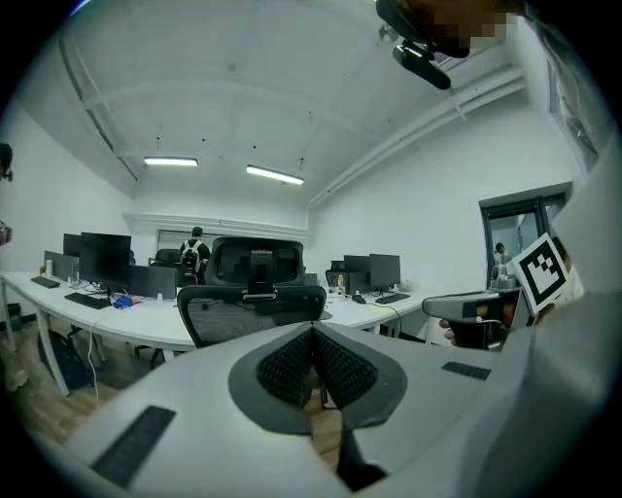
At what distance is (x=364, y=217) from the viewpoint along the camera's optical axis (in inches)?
105.99

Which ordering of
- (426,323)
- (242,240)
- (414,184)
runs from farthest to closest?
(414,184), (426,323), (242,240)

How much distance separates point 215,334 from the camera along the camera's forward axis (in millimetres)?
392

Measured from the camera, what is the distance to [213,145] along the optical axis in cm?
237.4

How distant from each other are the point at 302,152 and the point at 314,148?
0.282 meters

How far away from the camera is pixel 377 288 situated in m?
1.677

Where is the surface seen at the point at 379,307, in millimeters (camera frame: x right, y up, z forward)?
(551, -469, 1072)

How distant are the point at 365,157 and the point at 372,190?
62.2cm

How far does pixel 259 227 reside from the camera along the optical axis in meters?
3.780

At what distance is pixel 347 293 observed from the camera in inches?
59.64

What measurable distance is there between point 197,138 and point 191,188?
140.1 cm

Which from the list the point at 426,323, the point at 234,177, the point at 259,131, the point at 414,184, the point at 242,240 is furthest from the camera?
the point at 234,177

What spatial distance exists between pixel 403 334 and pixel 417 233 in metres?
1.442

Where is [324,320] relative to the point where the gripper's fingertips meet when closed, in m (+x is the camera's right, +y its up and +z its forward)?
(0.071, -0.373, 0.717)

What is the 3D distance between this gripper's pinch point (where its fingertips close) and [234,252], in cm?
38.4

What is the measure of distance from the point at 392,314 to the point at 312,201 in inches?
148.43

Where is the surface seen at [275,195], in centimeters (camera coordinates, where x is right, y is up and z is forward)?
(-100.9, 153.1, 398.5)

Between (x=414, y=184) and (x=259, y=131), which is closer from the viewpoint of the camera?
(x=414, y=184)

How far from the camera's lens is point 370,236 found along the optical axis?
2526mm

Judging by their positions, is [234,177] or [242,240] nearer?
[242,240]

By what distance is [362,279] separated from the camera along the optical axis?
157.5 cm

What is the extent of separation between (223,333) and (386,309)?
3.544 ft

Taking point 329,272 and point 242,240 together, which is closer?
point 242,240

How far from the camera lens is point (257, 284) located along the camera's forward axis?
0.369m

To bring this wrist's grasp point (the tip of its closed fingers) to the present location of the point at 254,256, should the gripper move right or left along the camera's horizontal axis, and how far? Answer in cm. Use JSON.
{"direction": "left", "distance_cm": 15.5}

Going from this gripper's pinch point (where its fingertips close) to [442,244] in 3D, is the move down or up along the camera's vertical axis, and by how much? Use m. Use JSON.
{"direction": "up", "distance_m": 0.114}

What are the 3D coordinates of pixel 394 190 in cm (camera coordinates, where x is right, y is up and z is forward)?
(136.7, 97.9, 212.9)
